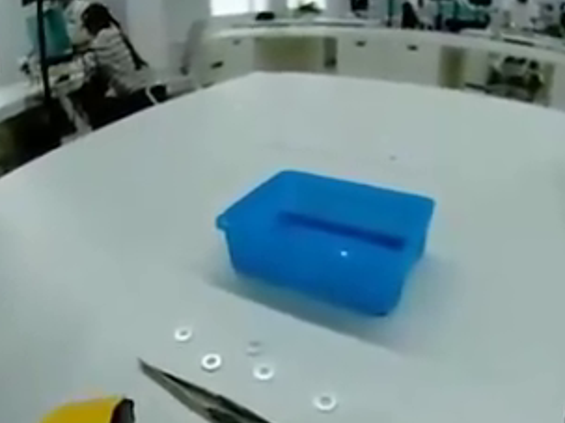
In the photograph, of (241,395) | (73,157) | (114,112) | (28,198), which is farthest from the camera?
(114,112)

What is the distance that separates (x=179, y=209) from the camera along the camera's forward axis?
0.474 metres

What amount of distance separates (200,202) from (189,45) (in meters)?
2.140

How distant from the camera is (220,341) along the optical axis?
0.950 ft

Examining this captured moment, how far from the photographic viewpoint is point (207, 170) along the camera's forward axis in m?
0.573

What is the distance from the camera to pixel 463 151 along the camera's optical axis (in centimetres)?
57.8

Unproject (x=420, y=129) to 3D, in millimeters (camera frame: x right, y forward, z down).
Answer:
(247, 675, -151)

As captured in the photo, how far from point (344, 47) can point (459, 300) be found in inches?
107.39

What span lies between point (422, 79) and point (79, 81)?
219.7 centimetres

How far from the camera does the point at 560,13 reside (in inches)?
138.56

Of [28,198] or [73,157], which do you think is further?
[73,157]

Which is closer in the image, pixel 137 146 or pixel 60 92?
pixel 137 146

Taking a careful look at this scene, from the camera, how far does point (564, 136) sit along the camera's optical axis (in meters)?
0.642

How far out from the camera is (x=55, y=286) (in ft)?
1.176

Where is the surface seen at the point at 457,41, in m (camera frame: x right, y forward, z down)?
(1.194, 2.399, -1.214)

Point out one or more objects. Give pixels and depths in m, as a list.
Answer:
- tweezers (213,403): 0.241 m
- washers (263,371): 0.262 m
- container (327,235): 0.399 m

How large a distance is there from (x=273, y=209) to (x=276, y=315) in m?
0.134

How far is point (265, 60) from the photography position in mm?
3315
